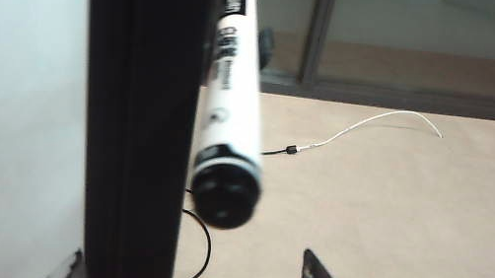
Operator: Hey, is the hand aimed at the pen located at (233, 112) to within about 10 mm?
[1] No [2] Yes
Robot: 1
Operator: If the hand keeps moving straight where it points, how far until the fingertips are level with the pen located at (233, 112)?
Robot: 0.8 in
